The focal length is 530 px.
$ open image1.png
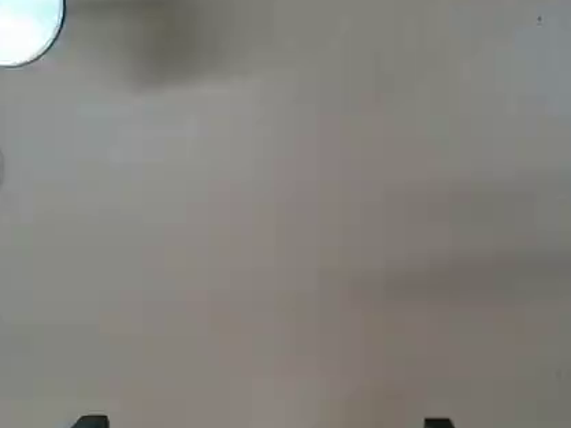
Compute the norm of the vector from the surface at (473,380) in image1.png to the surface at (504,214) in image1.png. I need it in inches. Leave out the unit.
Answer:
8.0
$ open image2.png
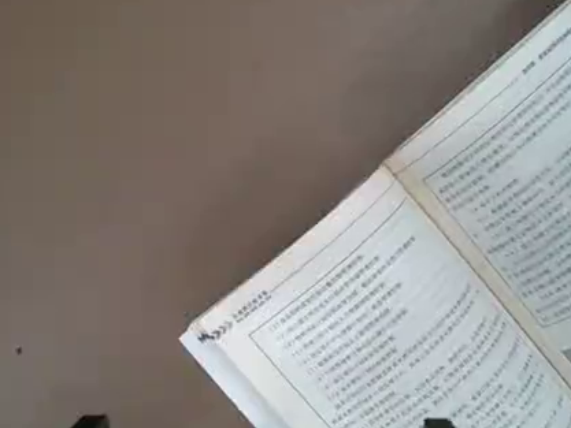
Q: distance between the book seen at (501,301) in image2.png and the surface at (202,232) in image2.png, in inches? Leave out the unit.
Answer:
7.3
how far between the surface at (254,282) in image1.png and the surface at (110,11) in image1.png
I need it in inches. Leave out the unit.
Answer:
13.3
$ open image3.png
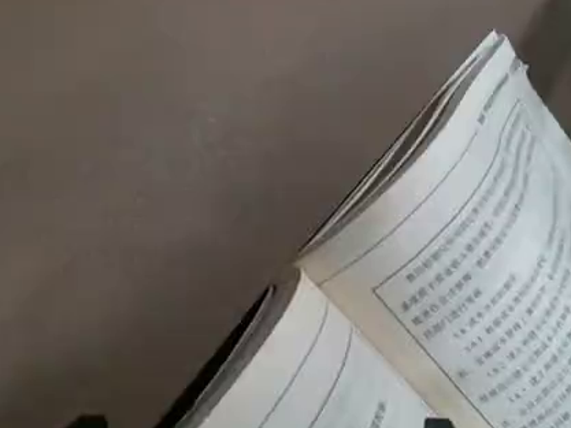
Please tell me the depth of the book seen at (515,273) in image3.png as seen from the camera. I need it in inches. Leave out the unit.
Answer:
7.4
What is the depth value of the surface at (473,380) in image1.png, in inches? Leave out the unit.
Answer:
24.4
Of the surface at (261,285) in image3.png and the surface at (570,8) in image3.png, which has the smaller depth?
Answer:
surface at (261,285) in image3.png
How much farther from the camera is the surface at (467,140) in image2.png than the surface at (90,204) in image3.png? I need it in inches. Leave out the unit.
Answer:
5.5
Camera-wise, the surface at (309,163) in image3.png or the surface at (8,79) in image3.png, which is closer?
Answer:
surface at (8,79) in image3.png
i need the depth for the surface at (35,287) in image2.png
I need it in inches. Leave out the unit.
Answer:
12.4
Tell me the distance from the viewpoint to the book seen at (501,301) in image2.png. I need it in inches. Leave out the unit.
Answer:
12.5
